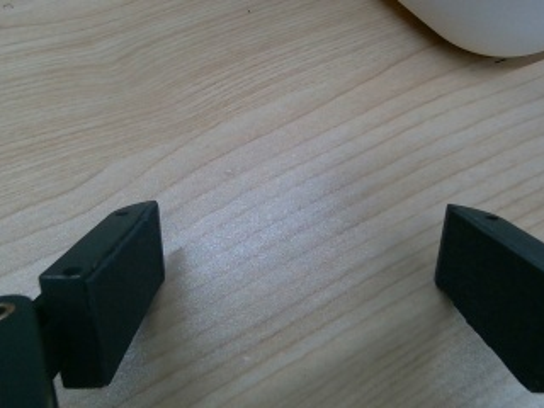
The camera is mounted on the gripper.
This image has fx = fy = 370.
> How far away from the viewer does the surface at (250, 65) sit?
14.3 cm
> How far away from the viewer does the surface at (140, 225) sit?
7.9 cm
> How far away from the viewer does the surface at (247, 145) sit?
12.5 cm
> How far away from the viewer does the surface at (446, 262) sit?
9.0 cm
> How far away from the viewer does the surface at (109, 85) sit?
13.6 cm
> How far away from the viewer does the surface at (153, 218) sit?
8.6 cm
